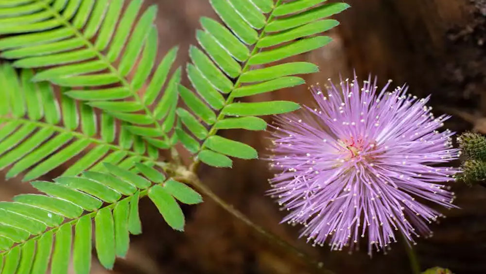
### Before I do anything, I need to know how wide the purple flower head is.
2.1 centimetres

### Work out how far the purple flower head near <362, 166> is from the green leaflet near <289, 50>.
1.5 centimetres

